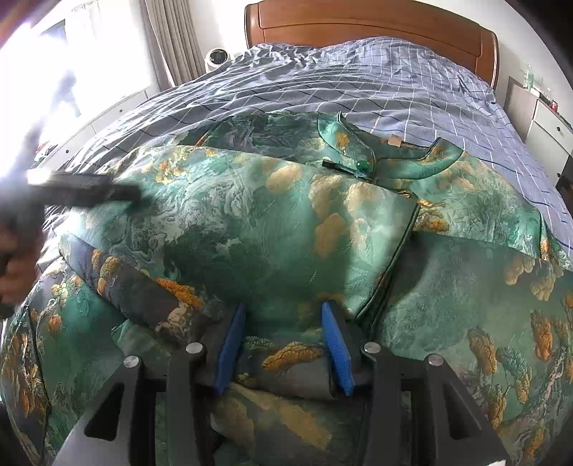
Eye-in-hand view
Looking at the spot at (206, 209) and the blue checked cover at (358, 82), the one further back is the blue checked cover at (358, 82).
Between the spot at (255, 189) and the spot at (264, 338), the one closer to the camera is the spot at (264, 338).
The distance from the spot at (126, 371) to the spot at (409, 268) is 0.14m.
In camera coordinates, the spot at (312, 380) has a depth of 0.08m.
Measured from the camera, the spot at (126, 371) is 0.05m away.
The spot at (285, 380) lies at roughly 0.08m from the camera.
